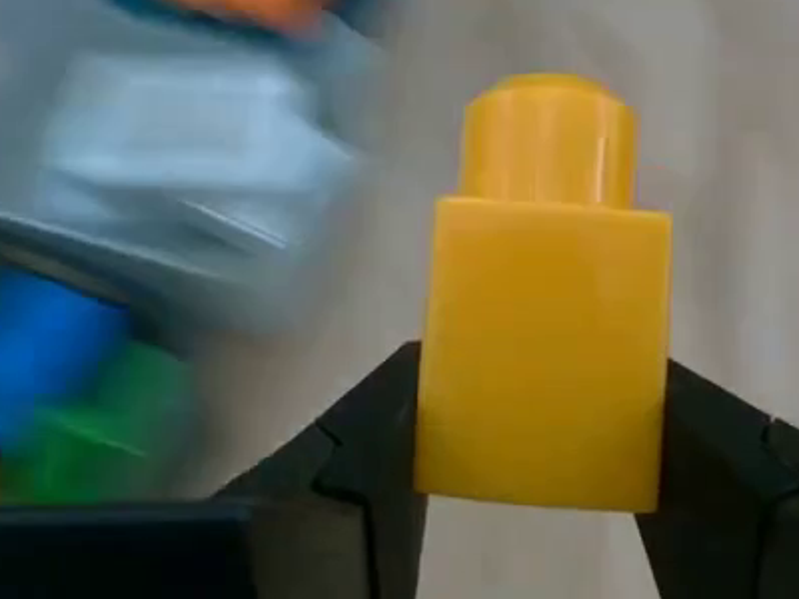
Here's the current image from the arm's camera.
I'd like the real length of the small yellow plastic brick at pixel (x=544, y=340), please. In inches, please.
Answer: roughly 2.4 inches
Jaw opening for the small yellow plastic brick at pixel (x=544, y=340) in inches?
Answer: roughly 1.2 inches
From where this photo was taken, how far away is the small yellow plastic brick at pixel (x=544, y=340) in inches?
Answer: roughly 3.3 inches
